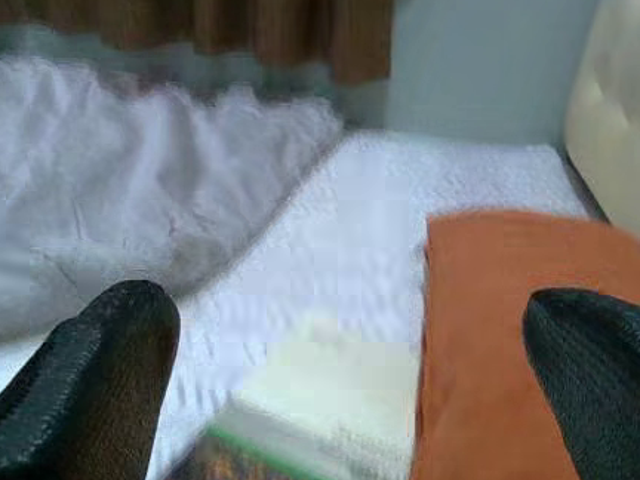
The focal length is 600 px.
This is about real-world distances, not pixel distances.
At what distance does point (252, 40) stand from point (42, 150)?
0.428m

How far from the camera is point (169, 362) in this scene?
103 mm

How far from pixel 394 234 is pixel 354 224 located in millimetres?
58

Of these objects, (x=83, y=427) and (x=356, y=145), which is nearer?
(x=83, y=427)

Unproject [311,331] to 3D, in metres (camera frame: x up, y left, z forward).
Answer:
(-0.092, 0.008, 0.597)

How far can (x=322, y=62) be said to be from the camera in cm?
114.7

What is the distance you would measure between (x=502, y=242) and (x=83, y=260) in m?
0.404

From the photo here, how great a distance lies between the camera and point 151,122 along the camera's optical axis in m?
1.034

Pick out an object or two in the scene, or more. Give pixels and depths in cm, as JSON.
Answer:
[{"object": "book", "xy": [292, 457], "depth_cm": 45.4}]

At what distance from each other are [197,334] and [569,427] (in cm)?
51.8

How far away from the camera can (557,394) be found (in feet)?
0.309

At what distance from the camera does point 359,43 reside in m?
1.051

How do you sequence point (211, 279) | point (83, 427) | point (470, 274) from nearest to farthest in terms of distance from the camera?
point (83, 427), point (470, 274), point (211, 279)

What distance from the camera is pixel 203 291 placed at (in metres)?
0.652

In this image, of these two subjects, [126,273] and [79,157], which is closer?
[126,273]

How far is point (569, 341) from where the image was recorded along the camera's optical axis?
0.090 m

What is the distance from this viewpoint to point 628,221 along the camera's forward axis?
73.5cm

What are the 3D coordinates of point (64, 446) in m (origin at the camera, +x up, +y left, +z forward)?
(-0.021, 0.026, 0.060)
